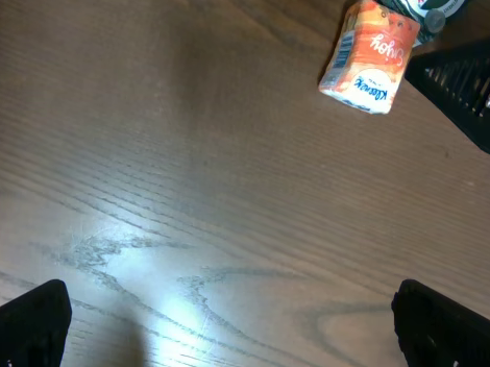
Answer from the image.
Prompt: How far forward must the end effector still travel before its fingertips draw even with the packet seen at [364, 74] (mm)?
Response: 190 mm

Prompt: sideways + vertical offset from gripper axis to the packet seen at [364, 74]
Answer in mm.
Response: 102 mm right; 32 mm up

